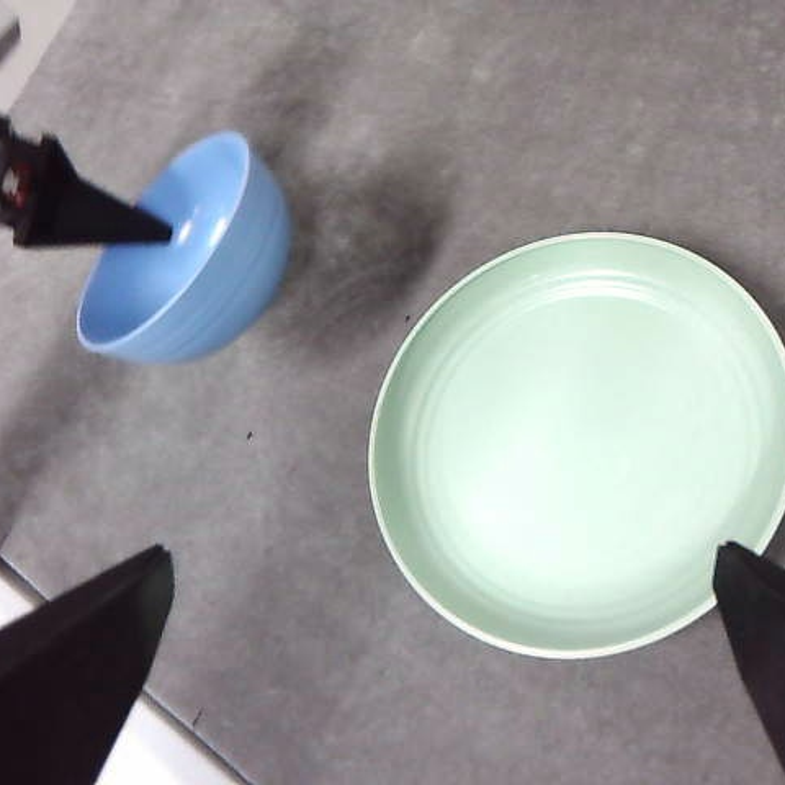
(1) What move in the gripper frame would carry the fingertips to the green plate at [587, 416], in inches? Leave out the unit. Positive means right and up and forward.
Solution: (2.7, -2.7, 8.7)
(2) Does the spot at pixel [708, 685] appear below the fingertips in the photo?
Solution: yes
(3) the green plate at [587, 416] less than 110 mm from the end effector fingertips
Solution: no
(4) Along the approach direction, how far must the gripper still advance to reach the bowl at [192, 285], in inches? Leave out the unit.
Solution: 8.6
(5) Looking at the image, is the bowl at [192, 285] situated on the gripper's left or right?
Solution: left
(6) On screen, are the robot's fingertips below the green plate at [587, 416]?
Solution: yes
